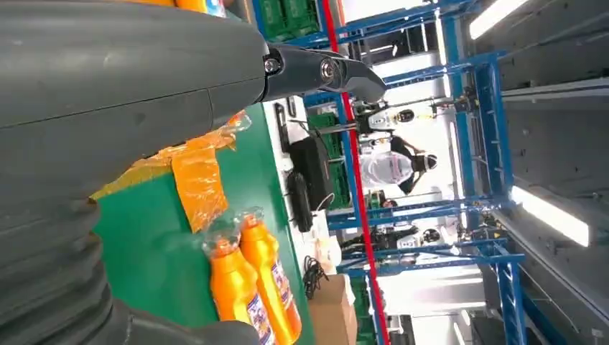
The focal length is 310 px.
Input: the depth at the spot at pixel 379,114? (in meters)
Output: 3.465 m, roughly.
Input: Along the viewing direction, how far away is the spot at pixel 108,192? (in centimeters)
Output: Somewhere near 32.1 cm.
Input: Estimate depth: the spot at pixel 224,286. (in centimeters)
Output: 44.2 cm from the camera.
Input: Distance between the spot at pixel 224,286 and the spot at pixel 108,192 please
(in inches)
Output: Roughly 8.1 in in a straight line.
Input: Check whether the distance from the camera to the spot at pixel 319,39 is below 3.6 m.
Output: Yes
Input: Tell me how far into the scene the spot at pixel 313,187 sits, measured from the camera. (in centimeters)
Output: 96.2 cm from the camera.
